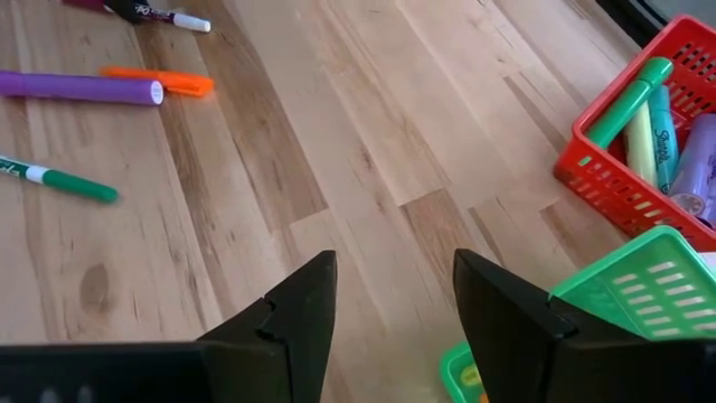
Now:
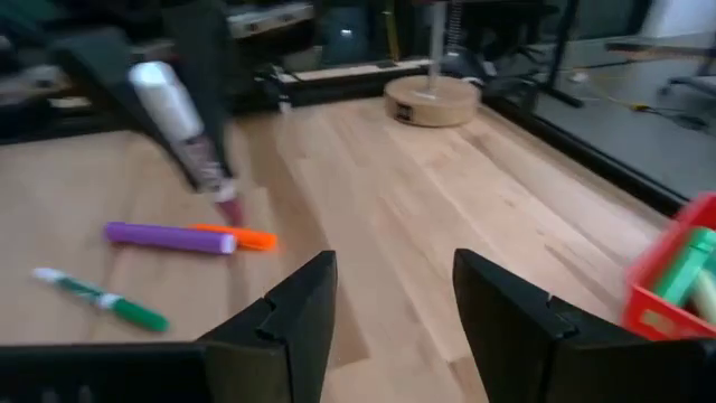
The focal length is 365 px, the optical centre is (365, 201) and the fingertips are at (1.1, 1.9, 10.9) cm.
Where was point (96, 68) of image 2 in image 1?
out of view
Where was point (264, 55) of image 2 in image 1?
out of view
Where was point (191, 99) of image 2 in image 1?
out of view
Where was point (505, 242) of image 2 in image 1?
[464, 73]
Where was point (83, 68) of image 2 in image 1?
out of view
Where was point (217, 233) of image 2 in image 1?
[137, 81]
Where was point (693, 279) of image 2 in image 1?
[633, 114]
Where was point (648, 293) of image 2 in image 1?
[591, 145]
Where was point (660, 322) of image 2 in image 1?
[594, 169]
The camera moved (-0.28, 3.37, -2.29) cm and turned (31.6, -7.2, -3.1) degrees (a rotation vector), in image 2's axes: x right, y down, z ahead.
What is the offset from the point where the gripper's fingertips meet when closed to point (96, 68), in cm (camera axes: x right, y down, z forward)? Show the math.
Match in image 1: out of view, so can't triangulate
Depth by eye ≈ 15.2 cm
Right of the camera ≈ -11.4 cm
Down from the camera ≈ -5.6 cm
Offset = (right, down, depth) - fingertips = (-11.4, -5.6, 15.2) - (1.1, 1.9, 10.9) = (-12.5, -7.5, 4.3) cm
Would closing now pinch that exact spot? no
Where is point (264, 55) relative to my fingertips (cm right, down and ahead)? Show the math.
Match in image 1: out of view, so can't triangulate
Depth by eye ≈ 22.2 cm
Right of the camera = (x - centre x) × depth / focal length = (264 - 365) × 22.2 / 365 = -6.1 cm
Down from the camera = (y - centre y) × depth / focal length = (55 - 201) × 22.2 / 365 = -8.9 cm
Offset = (right, down, depth) - fingertips = (-6.1, -8.9, 22.2) - (1.1, 1.9, 10.9) = (-7.2, -10.8, 11.3) cm
Would closing now pinch that exact spot? no
